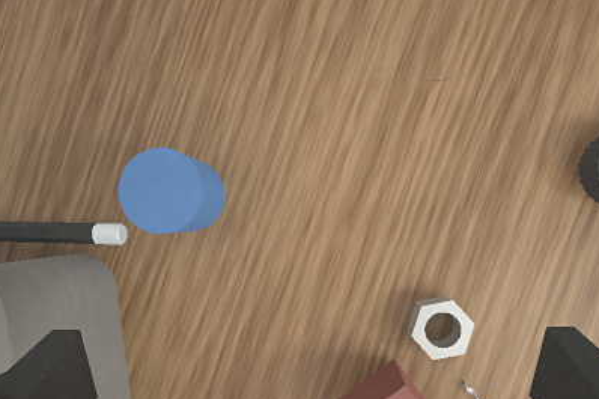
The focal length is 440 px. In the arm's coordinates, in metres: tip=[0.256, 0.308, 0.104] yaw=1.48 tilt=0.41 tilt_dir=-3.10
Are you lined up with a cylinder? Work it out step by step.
Cylinder: at (170, 191)
Spot straight below the gripper: (324, 284)
Offset right in the image ≈ -0.064 m
Offset up in the image ≈ 0.045 m
Image right, in the arm's axes = (cos(yaw), sin(yaw)) = (cos(1.48), sin(1.48)) = (0.091, 0.996)
Image up, in the arm's axes = (-sin(yaw), cos(yaw)) = (-0.996, 0.091)
Move = offset right × image right + offset up × image up = -0.064 × (0.091, 0.996) + 0.045 × (-0.996, 0.091) = (-0.051, -0.060) m
Target = tip + move = (0.256, 0.308) + (-0.051, -0.060) = (0.205, 0.248) m
Length of the move = √((-0.051)² + (-0.060)²) = 0.079 m
Lined up (within 0.02 m)? 0.079 ≥ 0.02, so no
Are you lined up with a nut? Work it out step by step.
Nut: at (453, 339)
Spot straight below the gripper: (324, 284)
Offset right in the image ≈ 0.061 m
Offset up in the image ≈ -0.025 m
Image right, in the arm's axes = (cos(yaw), sin(yaw)) = (cos(1.48), sin(1.48)) = (0.091, 0.996)
Image up, in the arm's axes = (-sin(yaw), cos(yaw)) = (-0.996, 0.091)
Move = offset right × image right + offset up × image up = 0.061 × (0.091, 0.996) + (-0.025) × (-0.996, 0.091) = (0.030, 0.058) m
Target = tip + move = (0.256, 0.308) + (0.030, 0.058) = (0.286, 0.366) m
Length of the move = √(0.030² + 0.058²) = 0.065 m
Lined up (within 0.02 m)? 0.065 ≥ 0.02, so no
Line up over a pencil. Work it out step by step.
Pencil: at (5, 231)
Spot straight below the gripper: (324, 284)
Offset right in the image ≈ -0.161 m
Offset up in the image ≈ 0.028 m
Image right, in the arm's axes = (cos(yaw), sin(yaw)) = (cos(1.48), sin(1.48)) = (0.091, 0.996)
Image up, in the arm's axes = (-sin(yaw), cos(yaw)) = (-0.996, 0.091)
Move = offset right × image right + offset up × image up = -0.161 × (0.091, 0.996) + 0.028 × (-0.996, 0.091) = (-0.043, -0.158) m
Target = tip + move = (0.256, 0.308) + (-0.043, -0.158) = (0.213, 0.150) m
Length of the move = √((-0.043)² + (-0.158)²) = 0.164 m
Lined up to begin with (within 0.02 m)? 0.164 ≥ 0.02, so no
